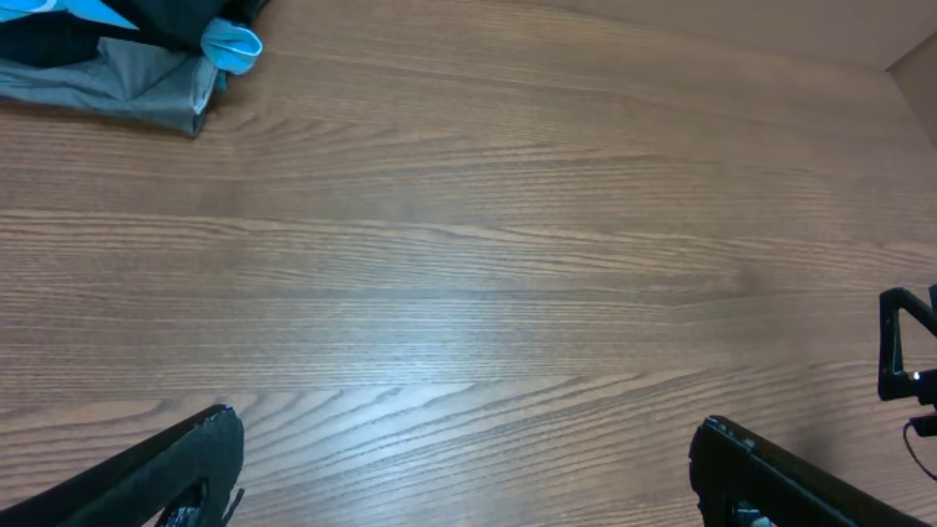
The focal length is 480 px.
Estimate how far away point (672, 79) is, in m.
0.705
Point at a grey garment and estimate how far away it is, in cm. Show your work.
Location: (144, 82)
Edge pixels: (100, 111), (114, 39)
Size in pixels = sqrt((114 - 100)^2 + (111 - 39)^2) = 73 px
Real size ≈ 6.2 cm
Distance from the camera = focal length * real size / size in pixels = 480 * 6.2 / 73 = 40.8 cm
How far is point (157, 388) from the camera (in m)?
0.365
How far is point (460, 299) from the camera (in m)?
0.467
